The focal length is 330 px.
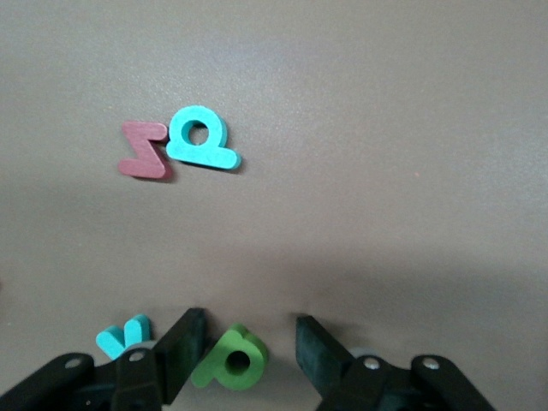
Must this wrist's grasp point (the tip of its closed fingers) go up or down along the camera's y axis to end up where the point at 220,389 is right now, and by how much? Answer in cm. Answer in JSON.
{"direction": "down", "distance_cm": 2.6}

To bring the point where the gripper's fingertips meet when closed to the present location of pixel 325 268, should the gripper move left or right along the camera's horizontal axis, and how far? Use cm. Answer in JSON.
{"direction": "right", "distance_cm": 3.3}

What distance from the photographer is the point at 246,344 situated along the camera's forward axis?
14.2 centimetres

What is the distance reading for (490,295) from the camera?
0.139 meters

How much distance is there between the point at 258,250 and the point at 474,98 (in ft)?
0.367

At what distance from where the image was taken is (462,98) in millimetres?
137

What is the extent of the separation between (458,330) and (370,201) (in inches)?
2.63

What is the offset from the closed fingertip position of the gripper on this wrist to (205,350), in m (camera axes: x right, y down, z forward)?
(-0.023, 0.009, -0.006)

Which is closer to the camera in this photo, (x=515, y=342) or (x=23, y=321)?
(x=515, y=342)

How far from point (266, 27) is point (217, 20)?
0.023m

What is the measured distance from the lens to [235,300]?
151 millimetres

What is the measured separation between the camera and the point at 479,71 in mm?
135

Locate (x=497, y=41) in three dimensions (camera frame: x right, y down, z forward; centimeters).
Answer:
(9.0, -6.8, 13.4)

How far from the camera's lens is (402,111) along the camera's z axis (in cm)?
14.0

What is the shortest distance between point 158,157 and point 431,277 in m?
0.129

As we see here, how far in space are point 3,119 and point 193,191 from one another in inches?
4.02

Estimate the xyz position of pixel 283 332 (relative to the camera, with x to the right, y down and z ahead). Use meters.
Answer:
(0.003, 0.057, 0.149)

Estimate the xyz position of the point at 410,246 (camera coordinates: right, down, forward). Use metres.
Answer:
(0.058, 0.017, 0.142)

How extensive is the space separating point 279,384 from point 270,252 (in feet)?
0.202

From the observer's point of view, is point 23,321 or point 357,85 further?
point 23,321

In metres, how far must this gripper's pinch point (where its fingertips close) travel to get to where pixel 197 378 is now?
0.035

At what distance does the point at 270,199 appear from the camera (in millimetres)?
147

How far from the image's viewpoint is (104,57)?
153 mm

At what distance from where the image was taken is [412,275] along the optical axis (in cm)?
14.2
